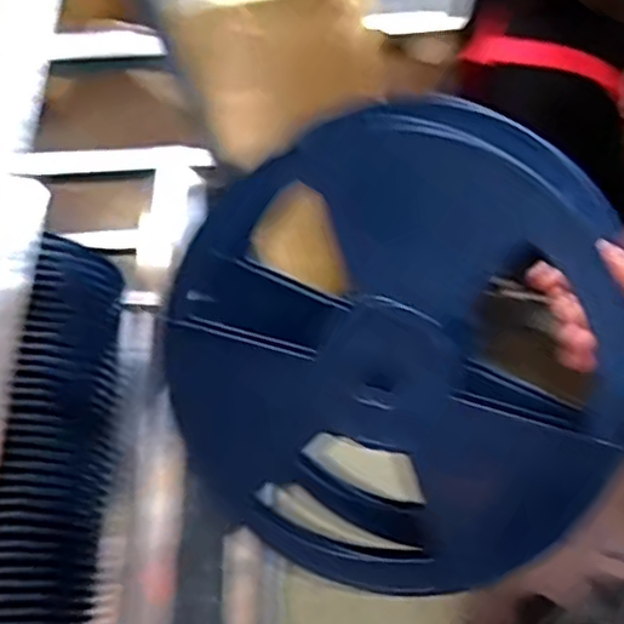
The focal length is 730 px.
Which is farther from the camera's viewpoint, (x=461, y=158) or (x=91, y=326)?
(x=91, y=326)

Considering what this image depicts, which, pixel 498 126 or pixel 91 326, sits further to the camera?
pixel 91 326

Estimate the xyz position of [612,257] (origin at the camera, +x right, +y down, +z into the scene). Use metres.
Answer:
(0.184, -0.034, 0.430)

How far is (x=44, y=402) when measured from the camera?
106.7 cm

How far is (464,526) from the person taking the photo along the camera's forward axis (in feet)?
1.668

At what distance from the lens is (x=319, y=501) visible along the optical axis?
1.933ft

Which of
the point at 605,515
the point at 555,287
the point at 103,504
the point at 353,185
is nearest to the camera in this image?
the point at 555,287

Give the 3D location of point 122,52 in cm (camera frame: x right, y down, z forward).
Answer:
(-20.0, -28.0, 84.2)

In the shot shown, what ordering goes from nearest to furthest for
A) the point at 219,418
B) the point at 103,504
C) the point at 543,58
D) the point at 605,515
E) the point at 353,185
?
the point at 353,185 < the point at 219,418 < the point at 543,58 < the point at 103,504 < the point at 605,515

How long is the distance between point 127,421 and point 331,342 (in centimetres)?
72.4

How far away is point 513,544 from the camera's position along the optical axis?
0.497 meters

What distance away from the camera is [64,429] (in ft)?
3.572

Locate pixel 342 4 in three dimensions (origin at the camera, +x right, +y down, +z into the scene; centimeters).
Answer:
(5.1, -47.6, 116.0)

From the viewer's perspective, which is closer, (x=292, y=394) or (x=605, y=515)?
(x=292, y=394)

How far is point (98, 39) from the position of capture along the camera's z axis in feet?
2.741

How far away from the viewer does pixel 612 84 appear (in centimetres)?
72.3

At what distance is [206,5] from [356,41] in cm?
24.2

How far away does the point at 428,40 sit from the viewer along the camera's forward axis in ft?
4.107

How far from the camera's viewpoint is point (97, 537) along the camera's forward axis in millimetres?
1092

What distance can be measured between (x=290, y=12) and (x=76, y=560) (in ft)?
2.783

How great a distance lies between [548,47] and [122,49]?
17.85 inches

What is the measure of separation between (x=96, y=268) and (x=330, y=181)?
0.763 meters

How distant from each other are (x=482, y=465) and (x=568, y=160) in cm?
21.3
